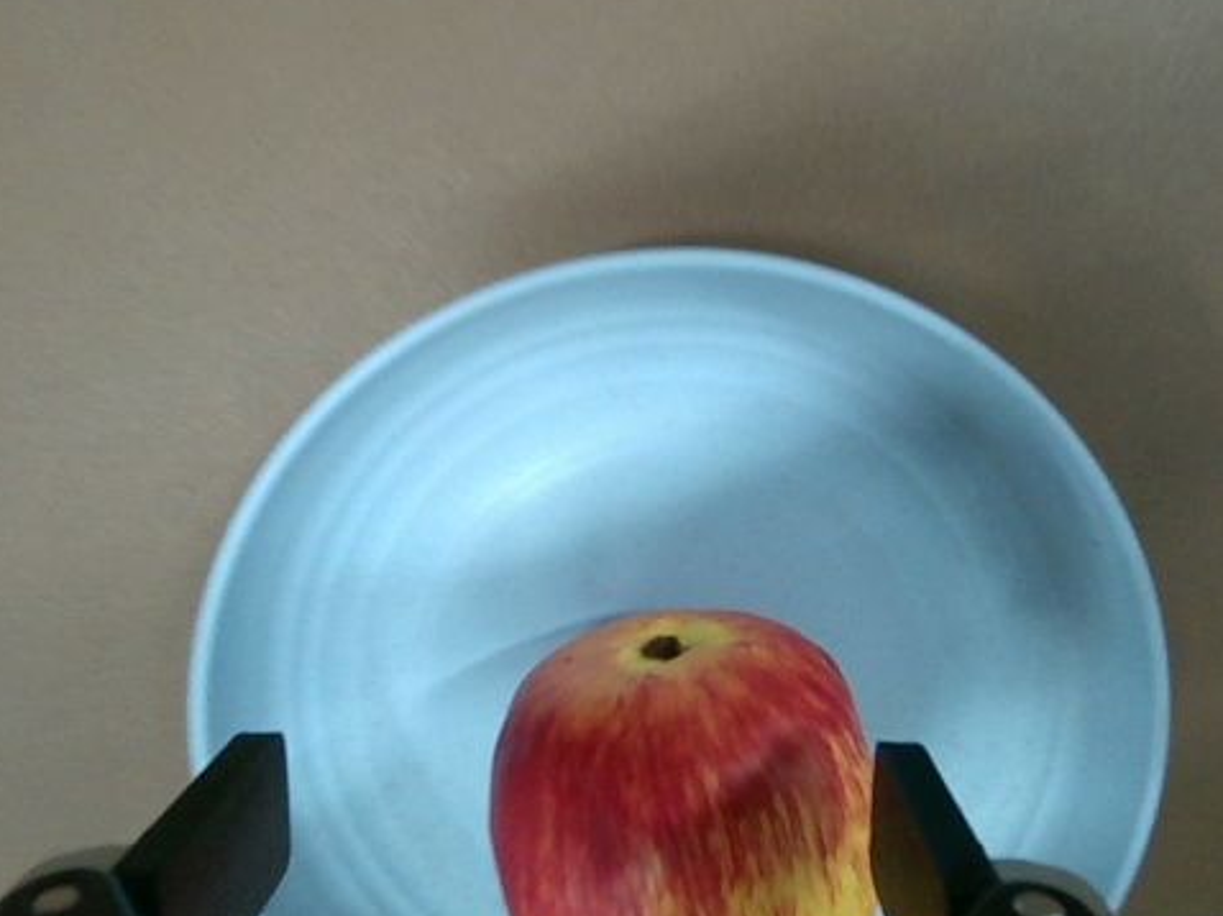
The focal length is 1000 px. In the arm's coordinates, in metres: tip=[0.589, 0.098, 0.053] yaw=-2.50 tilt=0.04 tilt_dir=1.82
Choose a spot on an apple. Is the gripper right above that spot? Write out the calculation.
Apple: at (686, 812)
Going straight down, the gripper lands at: (583, 800)
Offset right in the picture ≈ 0.017 m
Offset up in the picture ≈ 0.003 m
Picture right, in the arm's axes = (cos(yaw), sin(yaw)) = (cos(-2.50), sin(-2.50)) = (-0.801, -0.598)
Picture up, in the arm's axes = (-sin(yaw), cos(yaw)) = (0.598, -0.801)
Move = offset right × picture right + offset up × picture up = 0.017 × (-0.801, -0.598) + 0.003 × (0.598, -0.801) = (-0.012, -0.013) m
Target = tip + move = (0.589, 0.098) + (-0.012, -0.013) = (0.577, 0.085) m
Distance to move = √((-0.012)² + (-0.013)²) = 0.018 m
Lined up (within 0.02 m)? 0.018 < 0.02, so yes
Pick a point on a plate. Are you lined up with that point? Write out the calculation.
Plate: at (663, 443)
Going straight down, the gripper lands at: (583, 800)
Offset right in the picture ≈ 0.015 m
Offset up in the picture ≈ 0.052 m
Picture right, in the arm's axes = (cos(yaw), sin(yaw)) = (cos(-2.50), sin(-2.50)) = (-0.801, -0.598)
Picture up, in the arm's axes = (-sin(yaw), cos(yaw)) = (0.598, -0.801)
Move = offset right × picture right + offset up × picture up = 0.015 × (-0.801, -0.598) + 0.052 × (0.598, -0.801) = (0.019, -0.051) m
Target = tip + move = (0.589, 0.098) + (0.019, -0.051) = (0.608, 0.047) m
Distance to move = √(0.019² + (-0.051)²) = 0.054 m
Lined up (within 0.02 m)? 0.054 ≥ 0.02, so no
